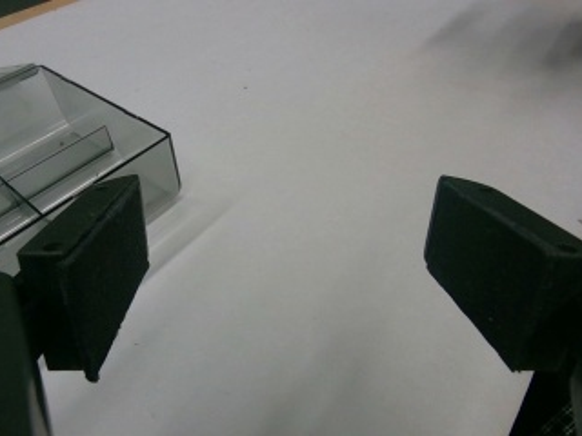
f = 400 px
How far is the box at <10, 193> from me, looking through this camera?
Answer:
7.4 in
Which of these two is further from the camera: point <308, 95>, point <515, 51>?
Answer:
point <515, 51>
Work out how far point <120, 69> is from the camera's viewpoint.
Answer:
12.4 in
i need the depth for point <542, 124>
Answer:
10.2 in
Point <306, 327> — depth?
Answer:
6.3 in
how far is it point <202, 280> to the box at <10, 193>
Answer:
4.4 in
